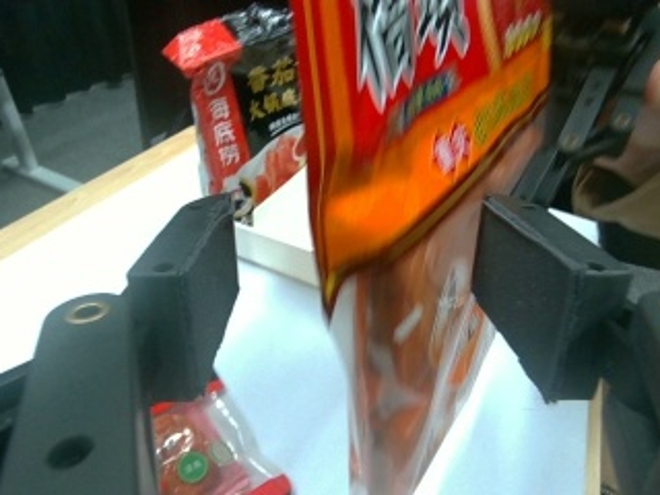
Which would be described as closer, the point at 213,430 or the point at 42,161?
the point at 213,430

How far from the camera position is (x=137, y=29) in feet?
4.133

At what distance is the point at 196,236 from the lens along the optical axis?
8.6cm

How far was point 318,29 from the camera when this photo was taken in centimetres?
7.6

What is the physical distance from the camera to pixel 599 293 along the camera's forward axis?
73 mm

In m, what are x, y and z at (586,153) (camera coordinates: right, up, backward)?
(0.110, 0.040, -0.192)

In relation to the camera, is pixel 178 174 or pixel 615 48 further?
pixel 178 174

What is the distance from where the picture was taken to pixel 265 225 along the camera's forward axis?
0.418m

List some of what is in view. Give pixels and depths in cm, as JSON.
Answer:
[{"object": "bag", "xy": [427, 135], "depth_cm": 11.2}, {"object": "flat white box", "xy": [277, 242], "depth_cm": 38.6}, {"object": "small red packet", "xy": [203, 460], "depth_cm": 26.4}]

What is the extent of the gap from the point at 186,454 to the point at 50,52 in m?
2.345

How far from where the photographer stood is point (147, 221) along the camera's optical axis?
18.64 inches

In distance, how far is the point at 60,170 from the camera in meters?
1.712

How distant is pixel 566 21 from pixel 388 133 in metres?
0.171

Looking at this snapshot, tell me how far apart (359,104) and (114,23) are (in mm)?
2604

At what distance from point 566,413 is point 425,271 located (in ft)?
0.895

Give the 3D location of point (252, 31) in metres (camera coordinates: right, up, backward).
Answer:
(-0.060, 0.166, -0.343)

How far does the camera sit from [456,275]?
148 mm

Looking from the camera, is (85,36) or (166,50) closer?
(166,50)
